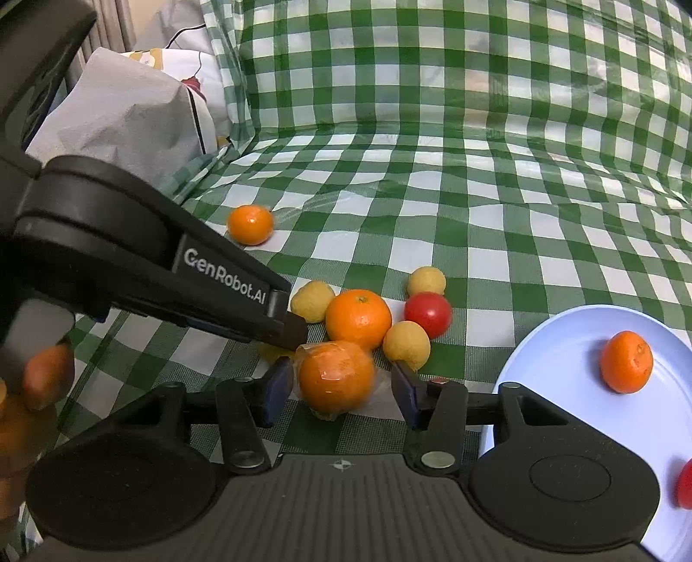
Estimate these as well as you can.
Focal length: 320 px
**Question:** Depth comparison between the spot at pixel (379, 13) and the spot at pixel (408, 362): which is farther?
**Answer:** The spot at pixel (379, 13)

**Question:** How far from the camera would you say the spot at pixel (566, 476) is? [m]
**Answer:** 0.043 meters

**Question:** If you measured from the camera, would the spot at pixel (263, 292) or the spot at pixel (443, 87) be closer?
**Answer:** The spot at pixel (263, 292)

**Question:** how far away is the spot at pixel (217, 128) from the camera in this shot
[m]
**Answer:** 0.392 meters

